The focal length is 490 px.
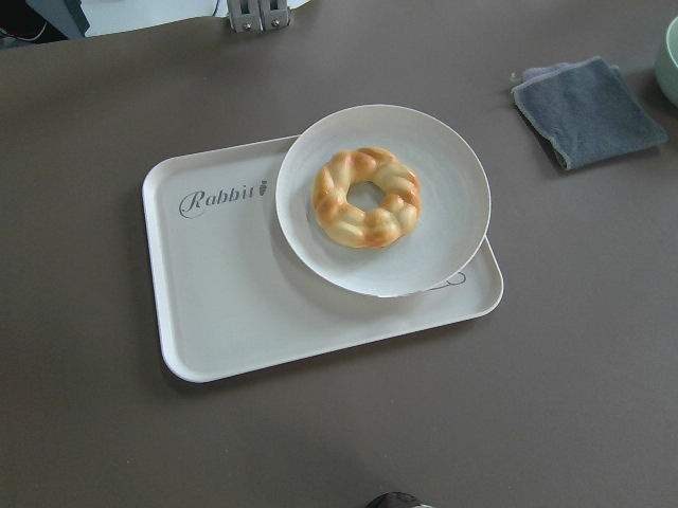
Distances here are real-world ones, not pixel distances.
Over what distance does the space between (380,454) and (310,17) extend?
1.582 ft

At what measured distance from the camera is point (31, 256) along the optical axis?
44.8 centimetres

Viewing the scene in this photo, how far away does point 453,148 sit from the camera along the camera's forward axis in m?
0.484

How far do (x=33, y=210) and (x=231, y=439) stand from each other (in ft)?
0.944

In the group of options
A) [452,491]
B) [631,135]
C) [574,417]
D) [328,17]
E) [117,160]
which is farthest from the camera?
[328,17]

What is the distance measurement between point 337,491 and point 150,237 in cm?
27.2

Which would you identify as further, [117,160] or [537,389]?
[117,160]

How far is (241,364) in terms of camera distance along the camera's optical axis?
0.417 metres

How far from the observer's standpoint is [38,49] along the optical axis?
542 millimetres

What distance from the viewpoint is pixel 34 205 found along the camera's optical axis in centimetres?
46.8

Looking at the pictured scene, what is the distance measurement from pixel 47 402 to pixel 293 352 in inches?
8.01

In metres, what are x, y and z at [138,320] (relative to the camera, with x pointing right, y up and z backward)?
(-0.175, -0.055, -0.429)

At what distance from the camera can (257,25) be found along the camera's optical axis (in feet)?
1.825

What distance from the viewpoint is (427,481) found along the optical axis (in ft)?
1.282

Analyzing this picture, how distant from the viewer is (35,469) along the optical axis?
0.380 metres

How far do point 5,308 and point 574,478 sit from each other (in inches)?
19.69

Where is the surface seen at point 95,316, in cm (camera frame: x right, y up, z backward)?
(-21.2, -5.2, -42.9)

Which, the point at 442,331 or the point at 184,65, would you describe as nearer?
the point at 442,331

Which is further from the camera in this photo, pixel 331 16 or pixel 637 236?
pixel 331 16

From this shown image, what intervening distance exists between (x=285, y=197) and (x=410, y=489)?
0.275m

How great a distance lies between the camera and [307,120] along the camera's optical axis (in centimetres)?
52.2

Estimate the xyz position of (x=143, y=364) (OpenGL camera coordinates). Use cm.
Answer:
(-16.5, -9.1, -41.5)

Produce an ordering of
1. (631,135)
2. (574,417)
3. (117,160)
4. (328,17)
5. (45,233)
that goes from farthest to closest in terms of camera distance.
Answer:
(328,17), (631,135), (117,160), (45,233), (574,417)
